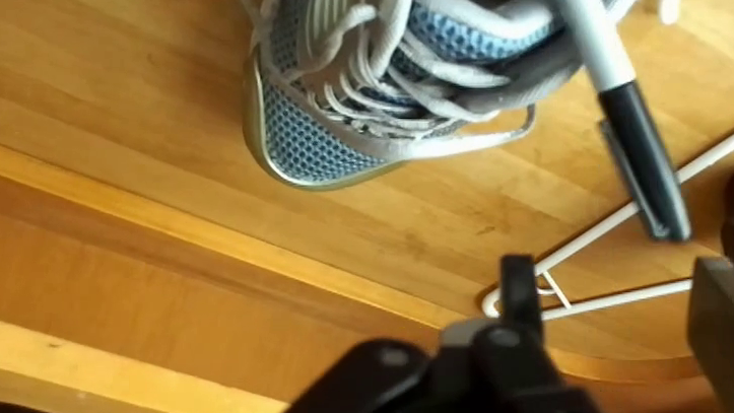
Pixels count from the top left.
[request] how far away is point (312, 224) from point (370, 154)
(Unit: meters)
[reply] about 0.157 meters
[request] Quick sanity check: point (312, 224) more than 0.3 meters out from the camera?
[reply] yep
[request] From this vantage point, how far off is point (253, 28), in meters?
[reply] about 0.361 meters
